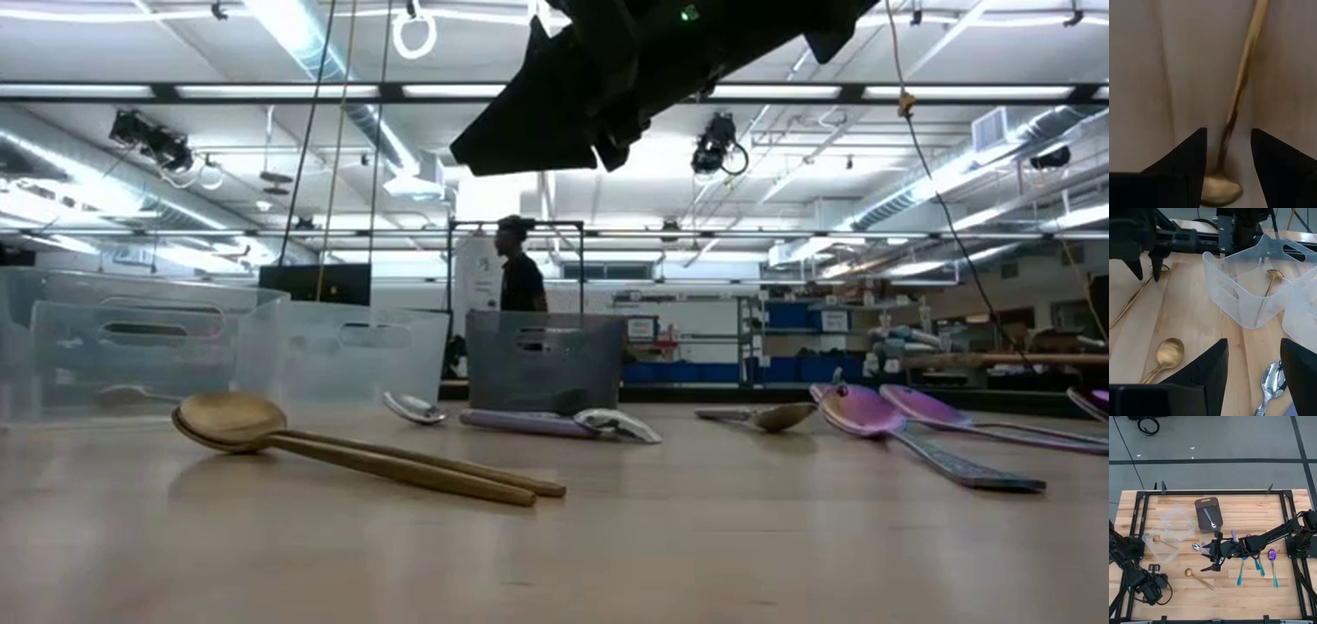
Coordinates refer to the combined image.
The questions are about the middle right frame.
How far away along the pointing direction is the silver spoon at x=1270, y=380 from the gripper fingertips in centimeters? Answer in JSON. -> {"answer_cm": 10.4}
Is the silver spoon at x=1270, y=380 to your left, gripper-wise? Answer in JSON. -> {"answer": false}
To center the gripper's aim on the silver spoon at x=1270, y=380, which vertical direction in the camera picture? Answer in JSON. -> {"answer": "down"}
